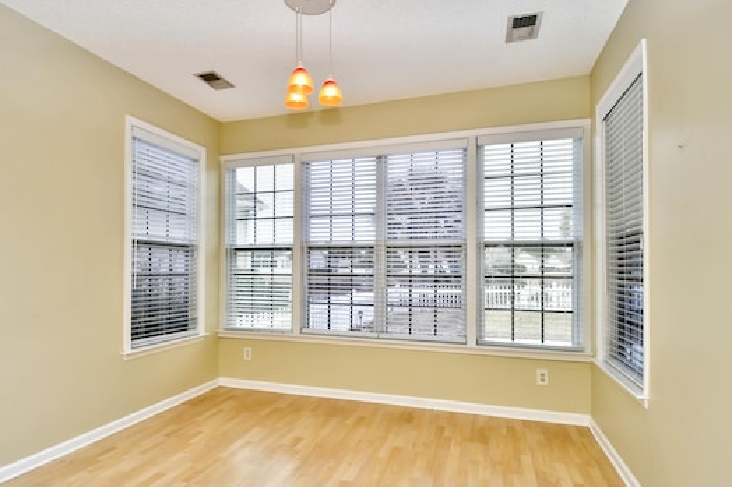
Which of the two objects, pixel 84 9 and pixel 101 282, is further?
pixel 101 282

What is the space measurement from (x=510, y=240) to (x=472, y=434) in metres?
1.63

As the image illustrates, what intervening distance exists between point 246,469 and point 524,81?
147 inches

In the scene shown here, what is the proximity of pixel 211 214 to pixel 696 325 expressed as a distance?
4066mm

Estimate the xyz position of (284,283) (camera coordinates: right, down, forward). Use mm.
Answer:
(-872, 432, 4224)

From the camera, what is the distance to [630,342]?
259 centimetres

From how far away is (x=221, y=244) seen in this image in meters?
4.43

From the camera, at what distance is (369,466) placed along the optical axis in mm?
2612

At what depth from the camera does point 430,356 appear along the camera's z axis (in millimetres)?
3706

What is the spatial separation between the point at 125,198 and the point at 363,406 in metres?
2.76

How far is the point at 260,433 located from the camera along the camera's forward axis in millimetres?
3108

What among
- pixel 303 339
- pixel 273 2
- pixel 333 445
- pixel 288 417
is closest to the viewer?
pixel 273 2

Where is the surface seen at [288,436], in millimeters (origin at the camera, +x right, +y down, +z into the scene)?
(-608, 1503, 3067)

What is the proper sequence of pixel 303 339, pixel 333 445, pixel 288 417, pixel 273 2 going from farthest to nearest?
pixel 303 339
pixel 288 417
pixel 333 445
pixel 273 2

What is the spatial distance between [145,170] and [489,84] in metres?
3.11

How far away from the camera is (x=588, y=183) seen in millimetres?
3376

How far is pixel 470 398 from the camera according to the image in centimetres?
358

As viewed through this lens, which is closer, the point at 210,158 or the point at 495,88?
the point at 495,88

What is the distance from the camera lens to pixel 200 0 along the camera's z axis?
2.44 metres

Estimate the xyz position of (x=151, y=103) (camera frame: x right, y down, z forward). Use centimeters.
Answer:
(-191, -123, 355)

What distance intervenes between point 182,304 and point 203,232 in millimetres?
777

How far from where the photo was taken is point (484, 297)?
3618mm
